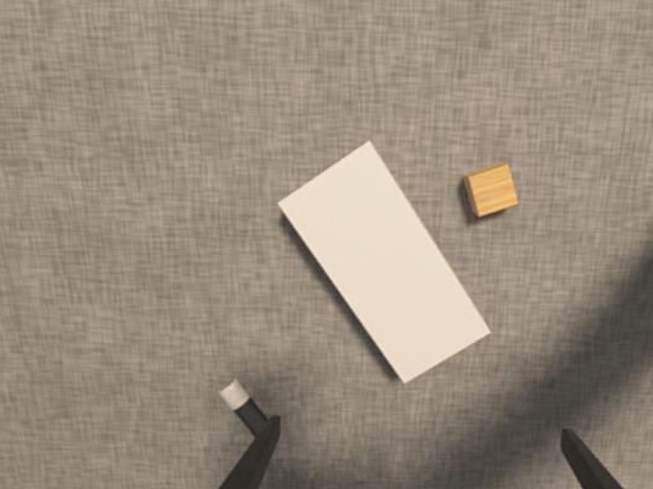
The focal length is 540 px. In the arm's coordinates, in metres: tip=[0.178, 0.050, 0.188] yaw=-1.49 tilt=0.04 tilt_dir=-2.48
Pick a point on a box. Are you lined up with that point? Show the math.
Box: pixel (385, 262)
Spot straight below the gripper: (400, 255)
Error right in the image ≈ -0.010 m
Error up in the image ≈ -0.005 m
Image right, in the arm's axes = (cos(yaw), sin(yaw)) = (cos(-1.49), sin(-1.49)) = (0.081, -0.997)
Image up, in the arm's axes = (-sin(yaw), cos(yaw)) = (0.997, 0.081)
Move = error right × image right + error up × image up = -0.010 × (0.081, -0.997) + (-0.005) × (0.997, 0.081) = (-0.006, 0.010) m
New position = tip + move = (0.178, 0.050) + (-0.006, 0.010) = (0.172, 0.060) m
Length of the move = √((-0.006)² + 0.010²) = 0.012 m
Lined up (within 0.02 m)? 0.012 < 0.02, so yes
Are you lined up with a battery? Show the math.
Battery: pixel (243, 406)
Spot straight below the gripper: (400, 255)
Error right in the image ≈ -0.127 m
Error up in the image ≈ -0.142 m
Image right, in the arm's axes = (cos(yaw), sin(yaw)) = (cos(-1.49), sin(-1.49)) = (0.081, -0.997)
Image up, in the arm's axes = (-sin(yaw), cos(yaw)) = (0.997, 0.081)
Move = error right × image right + error up × image up = -0.127 × (0.081, -0.997) + (-0.142) × (0.997, 0.081) = (-0.152, 0.115) m
New position = tip + move = (0.178, 0.050) + (-0.152, 0.115) = (0.026, 0.165) m
Length of the move = √((-0.152)² + 0.115²) = 0.191 m
Lined up (within 0.02 m)? 0.191 ≥ 0.02, so no
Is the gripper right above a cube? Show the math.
Cube: pixel (490, 189)
Spot straight below the gripper: (400, 255)
Error right in the image ≈ 0.065 m
Error up in the image ≈ 0.047 m
Image right, in the arm's axes = (cos(yaw), sin(yaw)) = (cos(-1.49), sin(-1.49)) = (0.081, -0.997)
Image up, in the arm's axes = (-sin(yaw), cos(yaw)) = (0.997, 0.081)
Move = error right × image right + error up × image up = 0.065 × (0.081, -0.997) + 0.047 × (0.997, 0.081) = (0.052, -0.061) m
New position = tip + move = (0.178, 0.050) + (0.052, -0.061) = (0.230, -0.011) m
Length of the move = √(0.052² + (-0.061)²) = 0.080 m
Lined up (within 0.02 m)? 0.080 ≥ 0.02, so no
